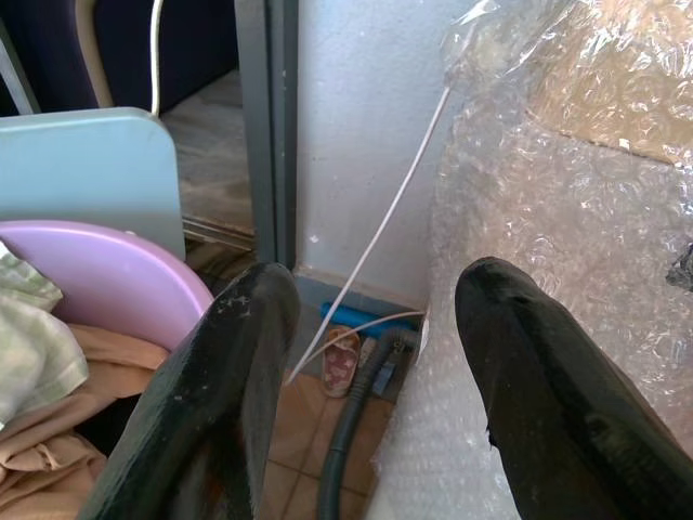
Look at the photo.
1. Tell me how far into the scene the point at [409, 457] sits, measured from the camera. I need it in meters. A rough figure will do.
~0.29 m
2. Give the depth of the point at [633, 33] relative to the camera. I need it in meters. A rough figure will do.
~0.12 m
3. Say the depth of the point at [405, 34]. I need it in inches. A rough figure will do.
~26 in
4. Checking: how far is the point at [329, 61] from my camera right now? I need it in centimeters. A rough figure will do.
~73 cm
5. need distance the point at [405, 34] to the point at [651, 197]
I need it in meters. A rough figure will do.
~0.63 m
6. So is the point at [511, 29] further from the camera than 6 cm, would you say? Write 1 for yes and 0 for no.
1
